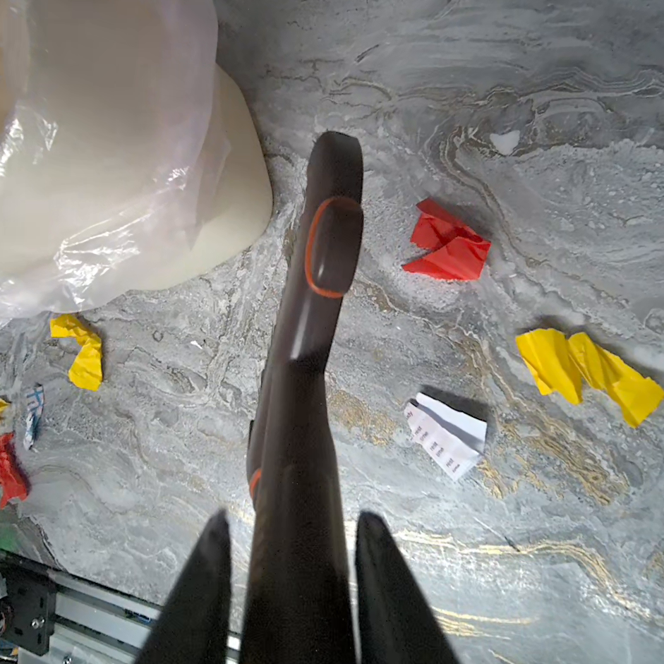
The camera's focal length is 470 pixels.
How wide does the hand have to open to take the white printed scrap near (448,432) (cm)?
4.1cm

